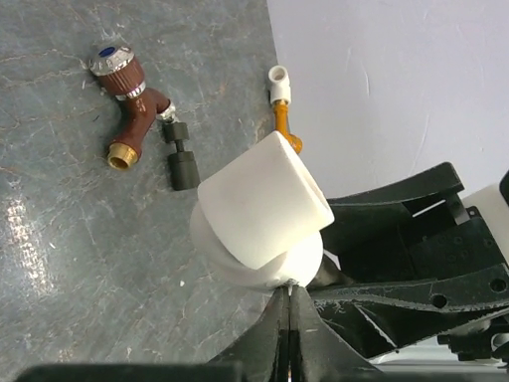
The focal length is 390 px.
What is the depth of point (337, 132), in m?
0.81
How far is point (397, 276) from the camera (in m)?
0.26
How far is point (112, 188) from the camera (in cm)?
34.4
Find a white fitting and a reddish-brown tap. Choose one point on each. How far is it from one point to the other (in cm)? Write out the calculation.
White fitting: pixel (278, 74), depth ≈ 70.0 cm
Reddish-brown tap: pixel (114, 65), depth ≈ 31.8 cm
Offset across the image ≈ 19.6 cm
Depth offset = 70.0 - 31.8 = 38.2 cm
Total distance = sqrt(offset across the image^2 + depth offset^2) = sqrt(19.6^2 + 38.2^2) = 42.9 cm
